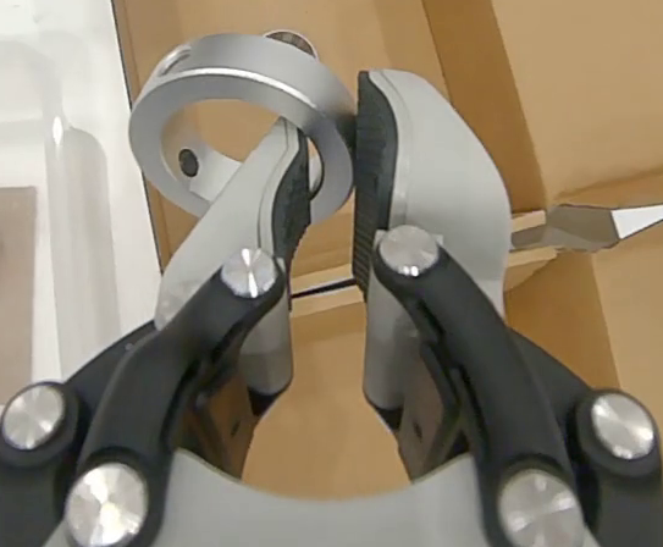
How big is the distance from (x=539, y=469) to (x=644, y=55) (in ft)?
1.135

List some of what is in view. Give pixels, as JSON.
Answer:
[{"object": "silver collar ring", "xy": [237, 108]}]

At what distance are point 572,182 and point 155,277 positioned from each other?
26.5cm

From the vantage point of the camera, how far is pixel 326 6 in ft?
1.174

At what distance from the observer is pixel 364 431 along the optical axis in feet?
1.279

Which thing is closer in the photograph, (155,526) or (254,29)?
(155,526)

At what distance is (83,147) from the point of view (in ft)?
1.105

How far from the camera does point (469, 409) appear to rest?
7.5 cm

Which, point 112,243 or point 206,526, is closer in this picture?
point 206,526

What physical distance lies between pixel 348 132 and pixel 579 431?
71 mm

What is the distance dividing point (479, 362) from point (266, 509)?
3.0 centimetres

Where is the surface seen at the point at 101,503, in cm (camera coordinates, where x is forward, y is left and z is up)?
(6.6, 2.3, -2.1)

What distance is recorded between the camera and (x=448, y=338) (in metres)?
0.080

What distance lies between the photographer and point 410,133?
9.9 centimetres

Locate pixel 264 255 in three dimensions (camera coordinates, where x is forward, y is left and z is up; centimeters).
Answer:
(8.9, 1.0, 0.4)

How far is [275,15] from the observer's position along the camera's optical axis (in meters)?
0.353

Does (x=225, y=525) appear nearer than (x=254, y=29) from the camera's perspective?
Yes

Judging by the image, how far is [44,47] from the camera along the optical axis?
12.74 inches
